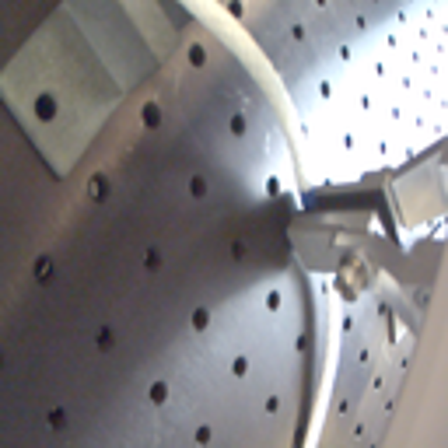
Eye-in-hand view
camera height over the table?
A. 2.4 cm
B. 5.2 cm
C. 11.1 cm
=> C. 11.1 cm
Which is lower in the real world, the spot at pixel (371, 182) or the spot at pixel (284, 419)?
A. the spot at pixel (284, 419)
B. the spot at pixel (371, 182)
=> A. the spot at pixel (284, 419)
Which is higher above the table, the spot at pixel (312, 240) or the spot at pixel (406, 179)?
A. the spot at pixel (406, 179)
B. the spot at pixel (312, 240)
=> A. the spot at pixel (406, 179)
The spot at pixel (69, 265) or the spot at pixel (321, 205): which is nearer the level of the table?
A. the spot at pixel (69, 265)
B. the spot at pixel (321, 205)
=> A. the spot at pixel (69, 265)
